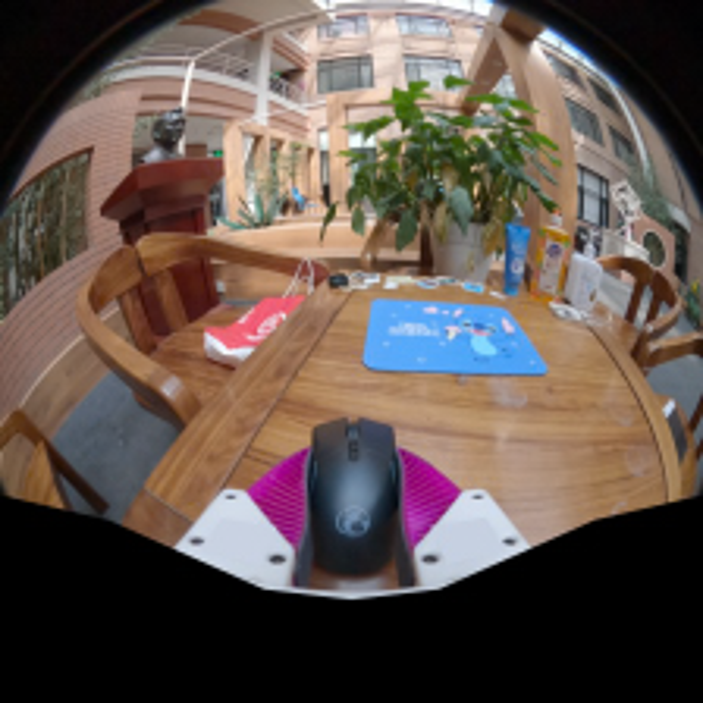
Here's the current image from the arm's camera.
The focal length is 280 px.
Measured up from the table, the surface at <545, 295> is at 19 mm.
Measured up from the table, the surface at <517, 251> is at 102 mm.
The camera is 200 mm above the table.
